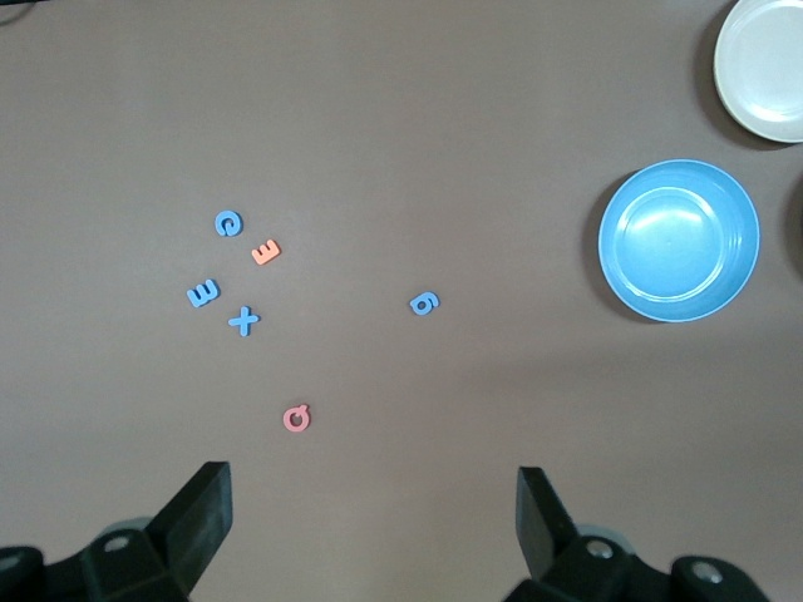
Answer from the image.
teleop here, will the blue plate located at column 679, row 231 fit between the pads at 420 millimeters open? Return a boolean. true
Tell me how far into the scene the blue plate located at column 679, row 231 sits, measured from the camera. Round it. 61 centimeters
